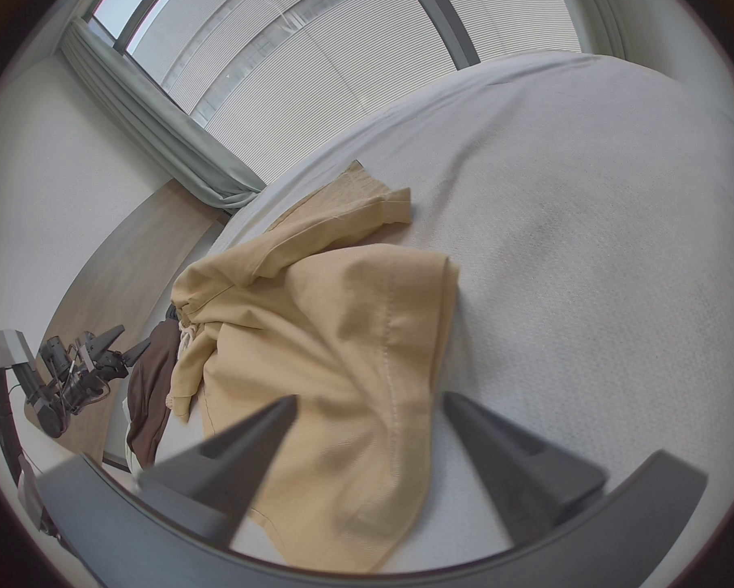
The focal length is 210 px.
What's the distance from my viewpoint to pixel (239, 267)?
~15.2 cm
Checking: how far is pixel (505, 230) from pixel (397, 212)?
~6.9 cm
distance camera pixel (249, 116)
~82.4 cm
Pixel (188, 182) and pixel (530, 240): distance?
~149.3 cm
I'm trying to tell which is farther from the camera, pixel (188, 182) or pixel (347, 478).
Pixel (188, 182)
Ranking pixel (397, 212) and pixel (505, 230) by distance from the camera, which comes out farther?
Pixel (397, 212)
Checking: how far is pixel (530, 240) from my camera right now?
~8.5 cm
